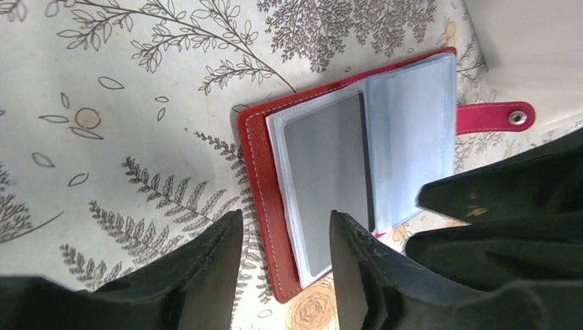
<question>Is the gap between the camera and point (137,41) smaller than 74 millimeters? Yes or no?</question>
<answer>No.</answer>
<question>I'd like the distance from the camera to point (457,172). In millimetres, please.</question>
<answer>278</answer>
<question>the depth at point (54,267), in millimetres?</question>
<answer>127</answer>
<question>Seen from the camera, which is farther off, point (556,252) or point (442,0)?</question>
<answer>point (442,0)</answer>
